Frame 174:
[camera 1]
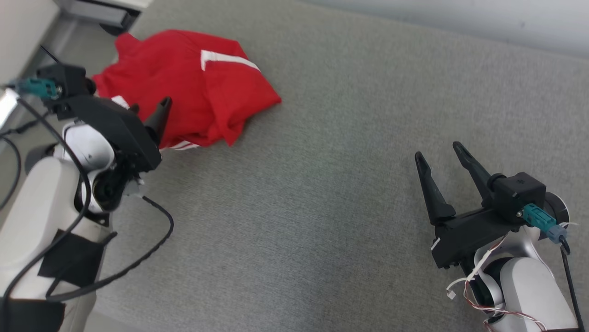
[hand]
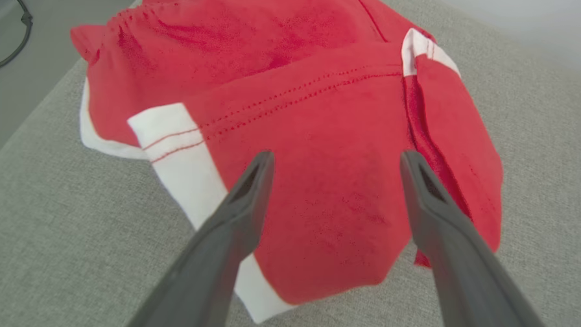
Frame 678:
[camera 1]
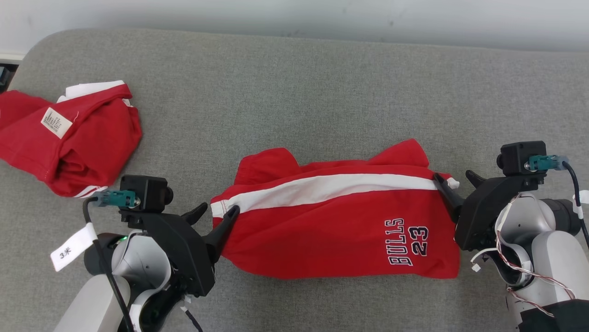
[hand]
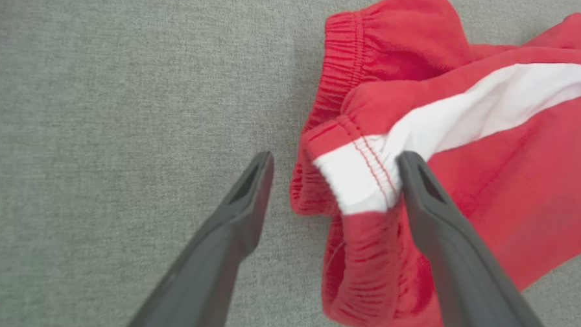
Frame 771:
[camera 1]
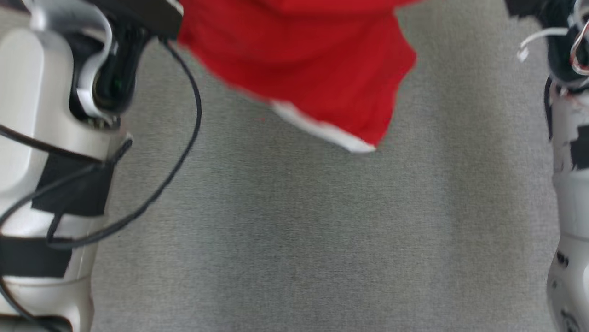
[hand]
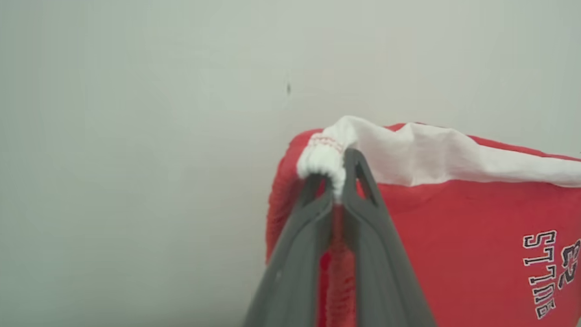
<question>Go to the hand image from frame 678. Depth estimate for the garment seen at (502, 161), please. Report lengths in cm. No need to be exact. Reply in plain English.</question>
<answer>The garment seen at (502, 161) has a depth from the camera of 15 centimeters.</answer>
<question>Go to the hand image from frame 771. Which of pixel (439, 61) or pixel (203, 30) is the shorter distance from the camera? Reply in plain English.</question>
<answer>Out of pixel (439, 61) and pixel (203, 30), closest to the camera is pixel (203, 30).</answer>
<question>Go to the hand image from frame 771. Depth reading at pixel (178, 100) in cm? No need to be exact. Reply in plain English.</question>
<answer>Measured from the camera, pixel (178, 100) is 30 centimeters away.</answer>
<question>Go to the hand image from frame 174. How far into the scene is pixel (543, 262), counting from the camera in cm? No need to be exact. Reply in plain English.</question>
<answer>Pixel (543, 262) sits 20 centimeters from the camera.</answer>
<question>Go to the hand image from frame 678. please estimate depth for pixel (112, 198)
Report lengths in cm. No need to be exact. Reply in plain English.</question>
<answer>Pixel (112, 198) appears at a camera distance of 14 centimeters.</answer>
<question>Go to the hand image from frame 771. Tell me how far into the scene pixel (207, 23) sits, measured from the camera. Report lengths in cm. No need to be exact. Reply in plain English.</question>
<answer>Pixel (207, 23) is at a depth of 27 centimeters.</answer>
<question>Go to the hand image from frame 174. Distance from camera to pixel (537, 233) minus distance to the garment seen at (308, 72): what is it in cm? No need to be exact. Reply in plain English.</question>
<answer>Seen from the camera, pixel (537, 233) lies further off than the garment seen at (308, 72) by about 8 centimeters.</answer>
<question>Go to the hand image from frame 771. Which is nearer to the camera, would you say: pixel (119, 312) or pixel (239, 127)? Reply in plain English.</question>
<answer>Of pixel (119, 312) and pixel (239, 127), the camera is closer to pixel (239, 127).</answer>
